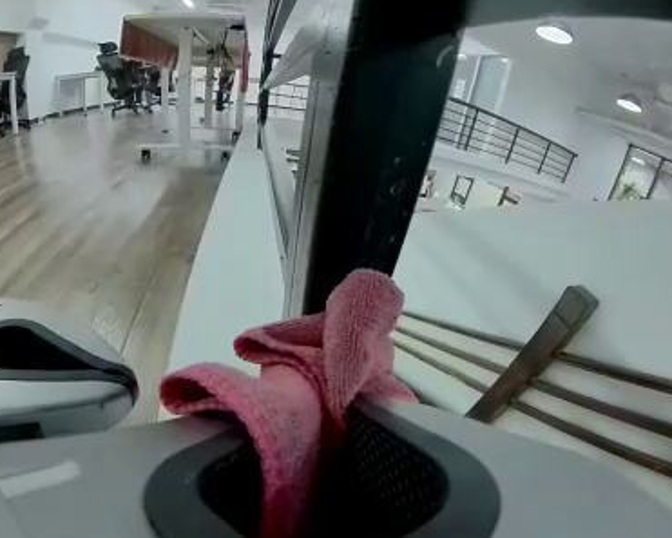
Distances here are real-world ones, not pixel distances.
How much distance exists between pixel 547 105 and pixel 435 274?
16.952 feet

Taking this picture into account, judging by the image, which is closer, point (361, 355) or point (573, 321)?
point (361, 355)

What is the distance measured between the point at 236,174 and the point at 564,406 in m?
1.776

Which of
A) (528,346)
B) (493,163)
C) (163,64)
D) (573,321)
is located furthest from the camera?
(493,163)

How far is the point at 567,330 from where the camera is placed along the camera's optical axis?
1.012 meters

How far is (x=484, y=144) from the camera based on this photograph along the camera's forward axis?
14.794ft

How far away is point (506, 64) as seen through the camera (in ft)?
12.185

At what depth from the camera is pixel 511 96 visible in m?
3.983

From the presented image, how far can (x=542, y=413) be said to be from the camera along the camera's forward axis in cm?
113.4

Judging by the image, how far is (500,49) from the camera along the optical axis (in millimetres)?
3436

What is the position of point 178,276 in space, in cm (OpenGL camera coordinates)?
(-33.2, -1.6, -52.6)

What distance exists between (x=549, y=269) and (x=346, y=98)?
1.569 m

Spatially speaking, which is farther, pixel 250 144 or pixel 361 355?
pixel 250 144

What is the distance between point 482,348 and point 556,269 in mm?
684

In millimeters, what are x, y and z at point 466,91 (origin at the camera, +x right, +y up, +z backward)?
(2726, 3681, -4734)

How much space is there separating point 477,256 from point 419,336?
888 millimetres

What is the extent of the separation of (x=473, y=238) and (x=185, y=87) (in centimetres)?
192.4

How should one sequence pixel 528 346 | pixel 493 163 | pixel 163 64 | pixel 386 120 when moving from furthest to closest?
1. pixel 493 163
2. pixel 163 64
3. pixel 528 346
4. pixel 386 120

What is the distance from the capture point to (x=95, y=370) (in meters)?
0.098

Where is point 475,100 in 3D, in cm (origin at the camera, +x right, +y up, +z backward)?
(278.3, 333.6, -453.7)

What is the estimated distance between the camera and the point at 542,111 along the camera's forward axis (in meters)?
4.178

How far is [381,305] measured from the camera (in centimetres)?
9.7

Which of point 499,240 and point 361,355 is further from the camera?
point 499,240
